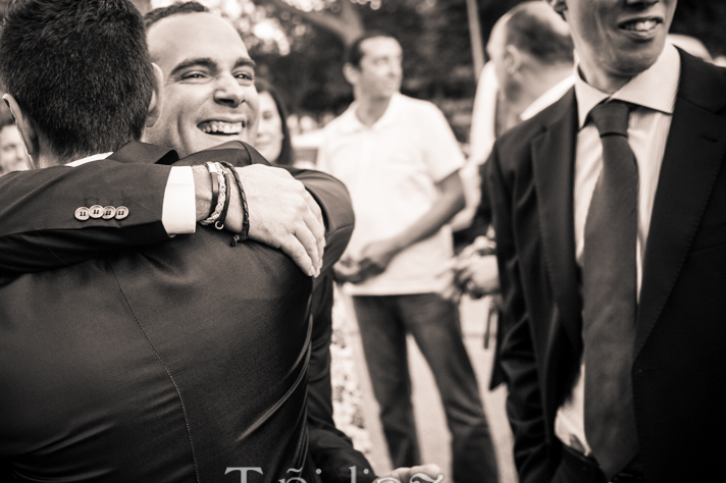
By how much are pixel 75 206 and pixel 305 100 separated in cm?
3923

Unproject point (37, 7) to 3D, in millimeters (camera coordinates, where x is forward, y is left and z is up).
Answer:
(1400, 677, 486)

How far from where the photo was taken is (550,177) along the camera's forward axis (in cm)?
215

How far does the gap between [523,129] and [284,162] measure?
1.88 metres

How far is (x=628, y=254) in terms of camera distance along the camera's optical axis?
6.15 feet

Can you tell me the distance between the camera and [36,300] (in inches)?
49.9

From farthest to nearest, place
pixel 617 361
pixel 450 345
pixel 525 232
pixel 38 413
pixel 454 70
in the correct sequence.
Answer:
pixel 454 70 > pixel 450 345 > pixel 525 232 > pixel 617 361 > pixel 38 413

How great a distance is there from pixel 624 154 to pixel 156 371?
138cm

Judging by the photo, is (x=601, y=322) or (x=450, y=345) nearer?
(x=601, y=322)

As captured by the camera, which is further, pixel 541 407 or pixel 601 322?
pixel 541 407

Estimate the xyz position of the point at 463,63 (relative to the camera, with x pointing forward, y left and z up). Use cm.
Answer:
(3509, -509, 904)

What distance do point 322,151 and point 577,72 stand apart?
2443 millimetres

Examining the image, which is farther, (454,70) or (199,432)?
(454,70)

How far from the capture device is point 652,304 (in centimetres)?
179

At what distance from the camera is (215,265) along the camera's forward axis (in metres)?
1.37

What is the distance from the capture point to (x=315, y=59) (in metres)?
38.4

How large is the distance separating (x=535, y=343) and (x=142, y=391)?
136 centimetres

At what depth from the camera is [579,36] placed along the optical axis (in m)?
2.12

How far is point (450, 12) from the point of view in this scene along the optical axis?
3157cm

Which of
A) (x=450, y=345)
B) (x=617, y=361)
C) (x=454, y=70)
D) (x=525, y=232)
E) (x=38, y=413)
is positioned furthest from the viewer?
(x=454, y=70)

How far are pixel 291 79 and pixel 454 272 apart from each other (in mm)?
34343

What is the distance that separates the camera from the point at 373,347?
159 inches

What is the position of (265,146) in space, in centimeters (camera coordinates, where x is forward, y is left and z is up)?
(386, 55, 54)
